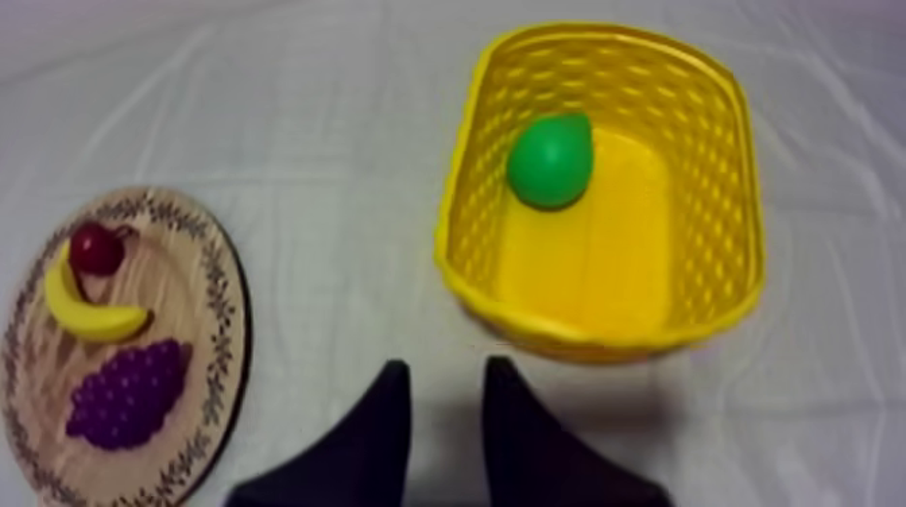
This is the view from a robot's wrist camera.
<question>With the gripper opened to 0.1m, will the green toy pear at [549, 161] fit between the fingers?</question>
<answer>yes</answer>
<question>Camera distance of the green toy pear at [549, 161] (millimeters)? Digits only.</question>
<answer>355</answer>
